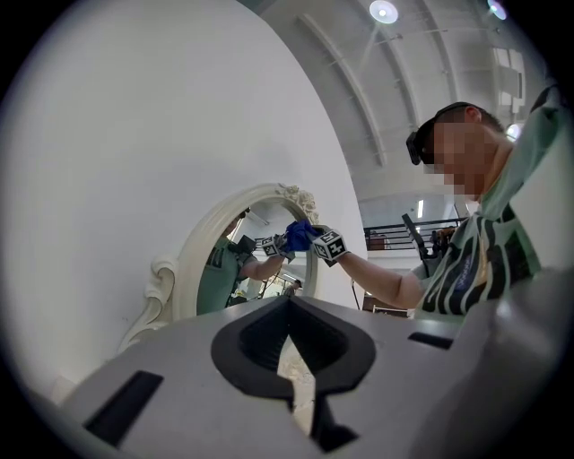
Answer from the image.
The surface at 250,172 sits 40 cm from the camera.
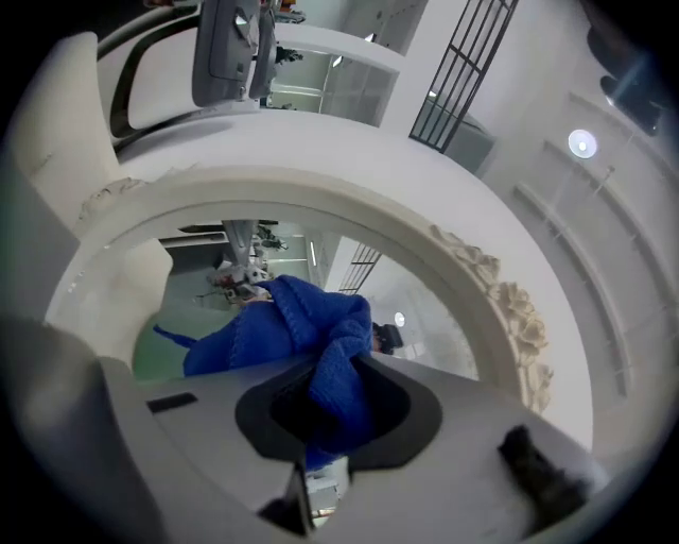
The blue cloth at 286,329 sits 10 cm from the camera.
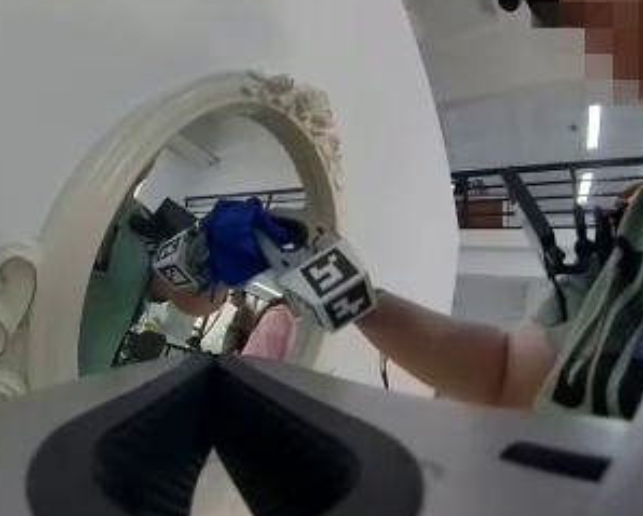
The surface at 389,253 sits 98 cm from the camera.
